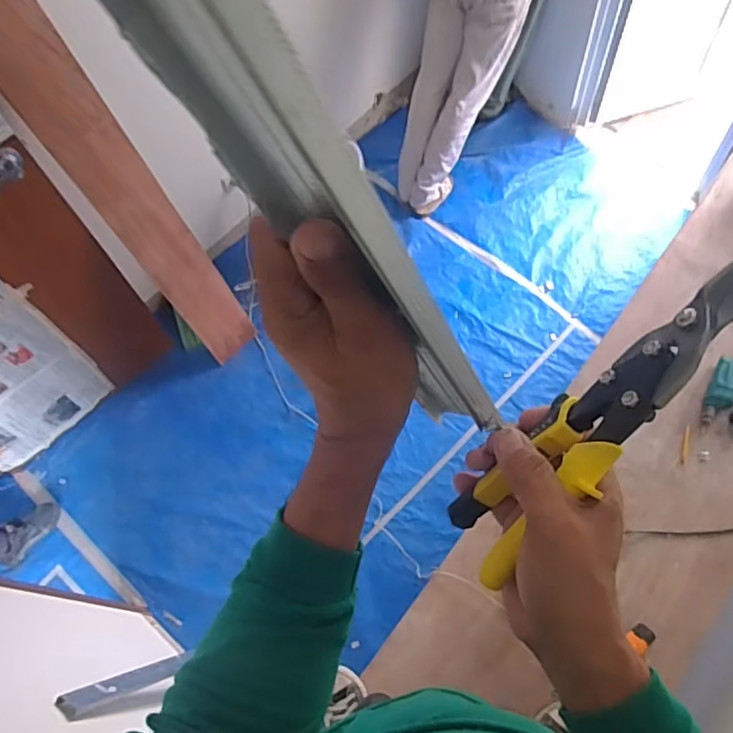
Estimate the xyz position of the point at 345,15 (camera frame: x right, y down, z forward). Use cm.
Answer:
(-5.5, -127.9, 252.0)

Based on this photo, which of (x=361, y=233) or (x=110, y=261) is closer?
(x=361, y=233)

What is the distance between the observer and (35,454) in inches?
92.43

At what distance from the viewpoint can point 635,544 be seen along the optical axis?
4.456 ft

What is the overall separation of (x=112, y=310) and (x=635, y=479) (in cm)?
181.0

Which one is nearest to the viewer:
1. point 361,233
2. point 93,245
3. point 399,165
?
point 361,233

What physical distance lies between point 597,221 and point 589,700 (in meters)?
2.609

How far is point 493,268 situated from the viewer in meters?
2.613

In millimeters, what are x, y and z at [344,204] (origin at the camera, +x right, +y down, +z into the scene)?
(-6, -58, 241)

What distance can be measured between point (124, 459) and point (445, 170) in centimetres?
172.1

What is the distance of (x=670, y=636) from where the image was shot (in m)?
1.275

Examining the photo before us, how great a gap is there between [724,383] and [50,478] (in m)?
2.324

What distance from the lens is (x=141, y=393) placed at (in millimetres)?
2444

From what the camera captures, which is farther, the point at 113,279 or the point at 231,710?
the point at 113,279

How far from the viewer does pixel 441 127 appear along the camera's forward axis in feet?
8.144

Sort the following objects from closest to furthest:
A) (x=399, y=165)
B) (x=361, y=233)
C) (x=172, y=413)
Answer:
(x=361, y=233) < (x=172, y=413) < (x=399, y=165)

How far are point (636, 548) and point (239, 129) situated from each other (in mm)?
1422

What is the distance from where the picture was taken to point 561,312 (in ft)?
8.183

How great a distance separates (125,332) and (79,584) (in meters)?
0.943

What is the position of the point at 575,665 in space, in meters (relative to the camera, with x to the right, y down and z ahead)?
(0.121, 0.172, 0.308)

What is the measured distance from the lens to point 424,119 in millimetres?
2516

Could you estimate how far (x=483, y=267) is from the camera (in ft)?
8.587
